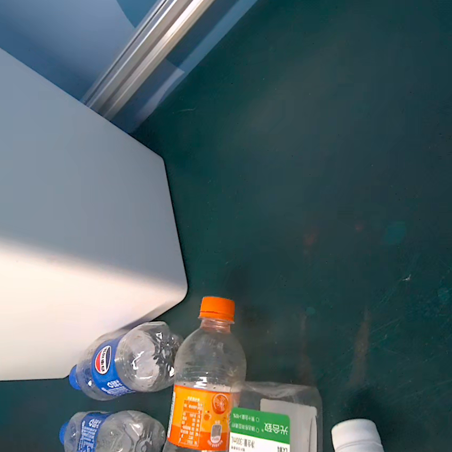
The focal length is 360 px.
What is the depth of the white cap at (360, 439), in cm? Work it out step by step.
Actual span ≈ 3.0 cm
Edges: (332, 441), (380, 439)
Span in pixels = √((380 − 332)² + (441 − 439)²) = 48 px
Distance from the camera = focal length × actual span ÷ span in pixels = 360 × 3.0 ÷ 48 = 22.5 cm
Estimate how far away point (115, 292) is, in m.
0.329
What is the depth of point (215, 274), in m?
0.368
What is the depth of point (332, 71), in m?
0.330
